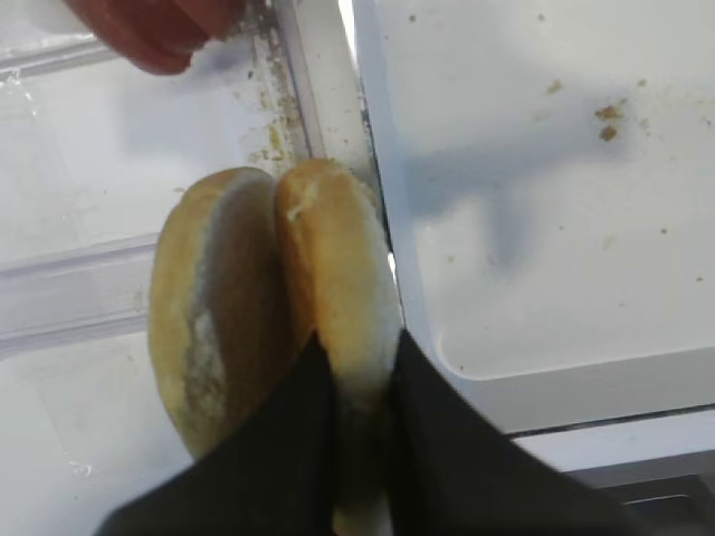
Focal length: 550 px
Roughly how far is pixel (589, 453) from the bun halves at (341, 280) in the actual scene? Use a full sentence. As the crow flies, pixel (589, 453) to the bun halves at (341, 280) is 180 mm.
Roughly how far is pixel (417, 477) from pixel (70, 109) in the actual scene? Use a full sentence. As the crow flies, pixel (417, 477) to pixel (70, 109) is 185 mm.
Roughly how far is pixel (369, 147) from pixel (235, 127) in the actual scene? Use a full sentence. As the crow flies, pixel (369, 147) to pixel (235, 127) is 49 mm.
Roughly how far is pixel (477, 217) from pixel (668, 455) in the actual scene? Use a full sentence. As the crow flies, pixel (477, 217) to pixel (668, 455) is 131 mm.
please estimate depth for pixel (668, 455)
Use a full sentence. Measured from the camera, pixel (668, 455) is 227 mm away.
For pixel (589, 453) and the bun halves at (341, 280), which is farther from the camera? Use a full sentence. In terms of distance to the camera, between pixel (589, 453) and the bun halves at (341, 280) the larger belongs to pixel (589, 453).
